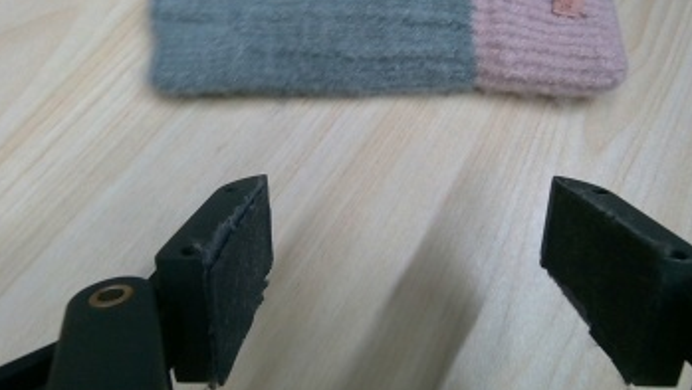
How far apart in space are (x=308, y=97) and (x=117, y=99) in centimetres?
5.6

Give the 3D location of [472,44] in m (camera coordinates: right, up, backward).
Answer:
(0.041, 0.049, -0.136)

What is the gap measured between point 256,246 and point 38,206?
7.2 centimetres

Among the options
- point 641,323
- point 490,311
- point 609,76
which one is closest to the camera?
point 641,323

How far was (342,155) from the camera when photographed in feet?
0.430

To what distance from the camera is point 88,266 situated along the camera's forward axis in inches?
4.46

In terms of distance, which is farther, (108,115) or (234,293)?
(108,115)

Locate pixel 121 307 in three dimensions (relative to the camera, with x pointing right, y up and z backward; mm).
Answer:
(-31, -16, -62)

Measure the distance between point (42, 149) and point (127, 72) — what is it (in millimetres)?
32

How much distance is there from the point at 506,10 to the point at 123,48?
4.89 inches

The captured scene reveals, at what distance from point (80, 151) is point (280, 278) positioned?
0.066 meters

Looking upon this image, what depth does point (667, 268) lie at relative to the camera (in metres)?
0.060

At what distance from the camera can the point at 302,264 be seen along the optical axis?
11.9 cm

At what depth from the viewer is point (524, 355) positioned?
0.381 ft

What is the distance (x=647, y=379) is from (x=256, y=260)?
6.9 cm

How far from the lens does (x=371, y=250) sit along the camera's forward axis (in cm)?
12.2

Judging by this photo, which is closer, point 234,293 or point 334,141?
point 234,293

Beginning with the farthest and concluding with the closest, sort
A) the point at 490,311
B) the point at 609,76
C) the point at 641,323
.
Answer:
the point at 609,76
the point at 490,311
the point at 641,323

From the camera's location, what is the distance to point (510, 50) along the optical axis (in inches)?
5.35

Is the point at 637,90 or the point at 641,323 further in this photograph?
the point at 637,90

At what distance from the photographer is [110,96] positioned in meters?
0.130

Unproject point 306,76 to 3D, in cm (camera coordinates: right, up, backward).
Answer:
(-1.2, 3.7, -13.2)

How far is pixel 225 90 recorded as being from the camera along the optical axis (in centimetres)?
12.9
